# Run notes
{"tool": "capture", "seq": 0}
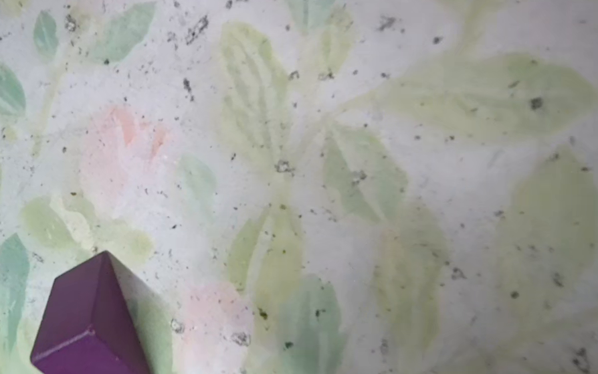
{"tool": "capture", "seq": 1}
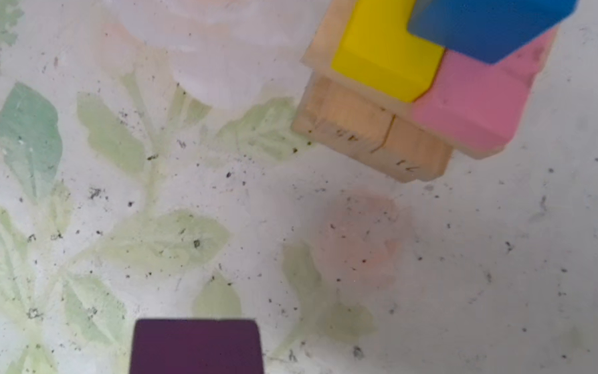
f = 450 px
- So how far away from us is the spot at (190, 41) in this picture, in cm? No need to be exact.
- about 21 centimetres
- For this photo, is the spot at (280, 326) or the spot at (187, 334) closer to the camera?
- the spot at (187, 334)
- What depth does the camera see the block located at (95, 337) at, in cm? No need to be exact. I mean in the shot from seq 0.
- about 14 centimetres
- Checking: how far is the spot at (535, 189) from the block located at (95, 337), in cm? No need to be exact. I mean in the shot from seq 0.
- about 15 centimetres
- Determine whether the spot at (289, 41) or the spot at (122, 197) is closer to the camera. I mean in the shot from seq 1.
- the spot at (122, 197)
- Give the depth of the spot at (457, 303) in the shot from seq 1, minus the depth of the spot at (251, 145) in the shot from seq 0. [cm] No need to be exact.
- 5 centimetres
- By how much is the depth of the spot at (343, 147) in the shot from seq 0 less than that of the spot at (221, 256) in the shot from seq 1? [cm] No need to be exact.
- 4 centimetres
